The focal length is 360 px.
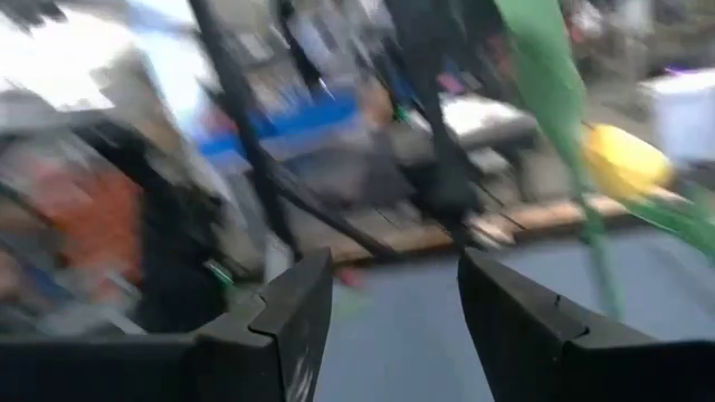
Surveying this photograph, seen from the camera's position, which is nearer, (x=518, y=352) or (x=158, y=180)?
(x=518, y=352)

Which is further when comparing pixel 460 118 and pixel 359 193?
pixel 460 118

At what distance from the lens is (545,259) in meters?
0.622

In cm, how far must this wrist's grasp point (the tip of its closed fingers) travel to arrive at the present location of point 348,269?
66.9

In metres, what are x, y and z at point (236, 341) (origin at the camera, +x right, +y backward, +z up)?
(-0.020, -0.056, -0.022)

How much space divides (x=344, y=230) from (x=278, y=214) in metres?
0.143

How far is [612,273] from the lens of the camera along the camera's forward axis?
54.0cm

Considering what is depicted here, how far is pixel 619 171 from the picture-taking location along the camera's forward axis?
0.206 metres

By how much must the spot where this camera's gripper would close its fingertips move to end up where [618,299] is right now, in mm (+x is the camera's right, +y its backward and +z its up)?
(338, -378, -114)

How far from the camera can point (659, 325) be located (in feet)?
1.410

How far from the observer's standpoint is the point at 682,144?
2.722m

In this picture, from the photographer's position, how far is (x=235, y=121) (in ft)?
2.254

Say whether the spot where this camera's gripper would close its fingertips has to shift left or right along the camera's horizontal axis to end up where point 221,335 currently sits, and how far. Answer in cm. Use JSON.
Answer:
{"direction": "left", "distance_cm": 3.3}

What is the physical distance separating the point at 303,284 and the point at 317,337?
0.054 feet

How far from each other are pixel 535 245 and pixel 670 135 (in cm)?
294.9

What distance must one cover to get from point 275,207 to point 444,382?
1.534 ft

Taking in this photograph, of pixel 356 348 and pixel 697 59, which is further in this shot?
pixel 697 59

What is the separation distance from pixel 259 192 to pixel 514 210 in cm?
56.3

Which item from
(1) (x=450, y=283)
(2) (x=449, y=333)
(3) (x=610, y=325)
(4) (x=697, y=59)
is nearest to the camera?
(3) (x=610, y=325)

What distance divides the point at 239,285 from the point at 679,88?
3.320 meters

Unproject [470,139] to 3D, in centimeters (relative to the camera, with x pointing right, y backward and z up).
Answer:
(31.2, -103.8, 18.3)

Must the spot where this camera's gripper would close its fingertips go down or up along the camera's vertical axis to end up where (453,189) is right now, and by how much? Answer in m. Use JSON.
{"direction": "up", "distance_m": 0.043}

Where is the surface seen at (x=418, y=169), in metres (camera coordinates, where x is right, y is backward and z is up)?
(0.160, -1.031, 0.095)

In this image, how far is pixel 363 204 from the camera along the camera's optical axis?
108.6cm

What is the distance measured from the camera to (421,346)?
510mm

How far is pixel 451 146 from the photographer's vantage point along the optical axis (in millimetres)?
622

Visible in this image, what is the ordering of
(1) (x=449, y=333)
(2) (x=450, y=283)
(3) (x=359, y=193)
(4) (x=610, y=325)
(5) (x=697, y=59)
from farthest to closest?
(5) (x=697, y=59) > (3) (x=359, y=193) > (2) (x=450, y=283) > (1) (x=449, y=333) > (4) (x=610, y=325)
